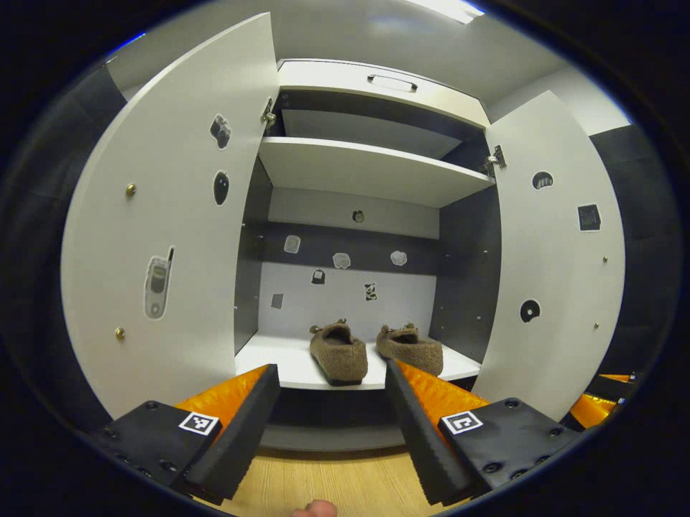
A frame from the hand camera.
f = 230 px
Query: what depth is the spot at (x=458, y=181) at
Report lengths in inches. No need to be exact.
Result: 18
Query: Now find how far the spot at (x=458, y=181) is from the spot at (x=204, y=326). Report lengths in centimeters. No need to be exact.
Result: 56
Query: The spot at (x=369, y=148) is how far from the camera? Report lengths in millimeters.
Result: 380
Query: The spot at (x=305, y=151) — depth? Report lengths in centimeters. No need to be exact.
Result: 39
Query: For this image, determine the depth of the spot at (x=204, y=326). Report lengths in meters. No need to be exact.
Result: 0.23
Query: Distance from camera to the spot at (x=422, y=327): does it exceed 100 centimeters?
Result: No
